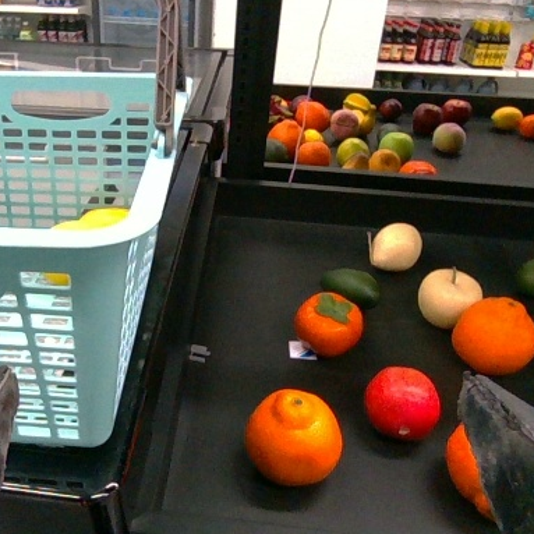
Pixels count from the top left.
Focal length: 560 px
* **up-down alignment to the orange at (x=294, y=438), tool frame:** down: 32 cm
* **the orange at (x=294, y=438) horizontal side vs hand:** right
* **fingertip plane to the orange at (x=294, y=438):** 29 cm
